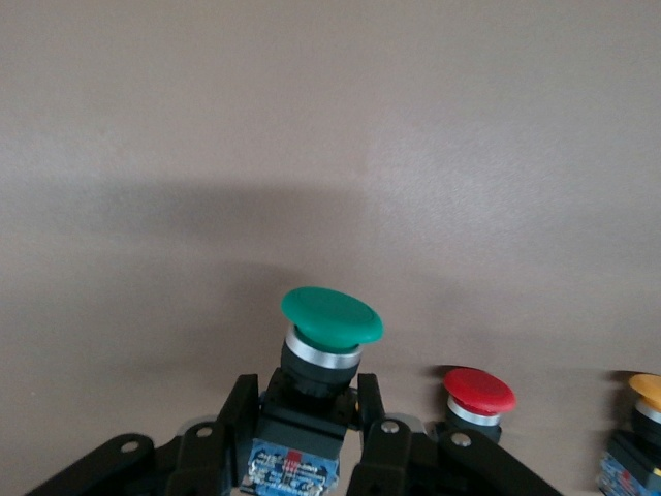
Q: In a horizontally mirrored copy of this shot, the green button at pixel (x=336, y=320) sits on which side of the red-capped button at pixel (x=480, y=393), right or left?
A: right
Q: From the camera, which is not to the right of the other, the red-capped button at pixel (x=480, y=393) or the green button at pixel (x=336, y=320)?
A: the green button
